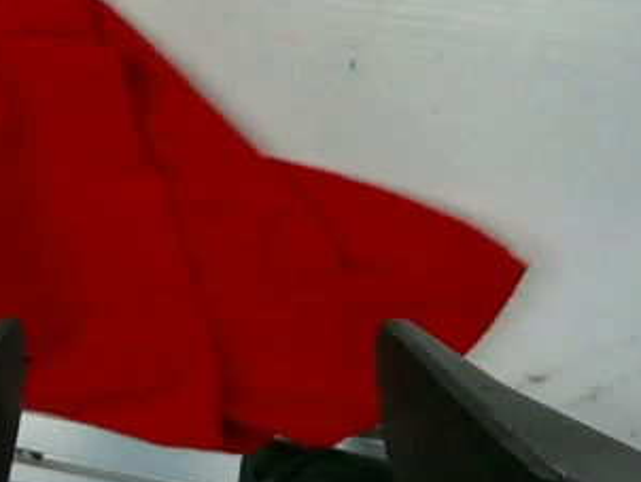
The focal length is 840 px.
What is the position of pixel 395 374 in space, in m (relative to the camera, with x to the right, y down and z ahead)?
(0.012, 0.022, 0.143)

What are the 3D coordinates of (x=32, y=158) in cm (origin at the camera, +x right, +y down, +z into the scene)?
(-13.6, -3.9, 38.2)

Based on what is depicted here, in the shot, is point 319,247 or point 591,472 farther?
point 319,247

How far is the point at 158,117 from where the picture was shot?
37.9 centimetres

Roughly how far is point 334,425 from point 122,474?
4.44 inches

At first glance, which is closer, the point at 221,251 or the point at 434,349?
the point at 434,349

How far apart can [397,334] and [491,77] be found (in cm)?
25.4

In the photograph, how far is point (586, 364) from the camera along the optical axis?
1.295ft

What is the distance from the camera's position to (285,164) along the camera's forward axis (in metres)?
0.384

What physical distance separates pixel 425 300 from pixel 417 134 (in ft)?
0.243

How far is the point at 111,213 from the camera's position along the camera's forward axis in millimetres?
387

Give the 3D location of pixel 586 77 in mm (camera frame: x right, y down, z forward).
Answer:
(113, -70, 374)

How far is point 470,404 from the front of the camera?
4.22 inches

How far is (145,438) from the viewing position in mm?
401

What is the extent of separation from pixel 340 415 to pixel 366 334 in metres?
0.041

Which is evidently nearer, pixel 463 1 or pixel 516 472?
pixel 516 472

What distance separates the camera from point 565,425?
0.336 feet

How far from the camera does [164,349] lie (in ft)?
1.286

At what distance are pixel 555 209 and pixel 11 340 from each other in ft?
0.975

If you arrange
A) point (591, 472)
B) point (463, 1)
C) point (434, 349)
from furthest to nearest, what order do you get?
point (463, 1)
point (434, 349)
point (591, 472)

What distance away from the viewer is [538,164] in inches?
15.01

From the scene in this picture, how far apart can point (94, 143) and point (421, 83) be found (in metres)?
0.151

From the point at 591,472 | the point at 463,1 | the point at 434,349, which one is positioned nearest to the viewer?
the point at 591,472
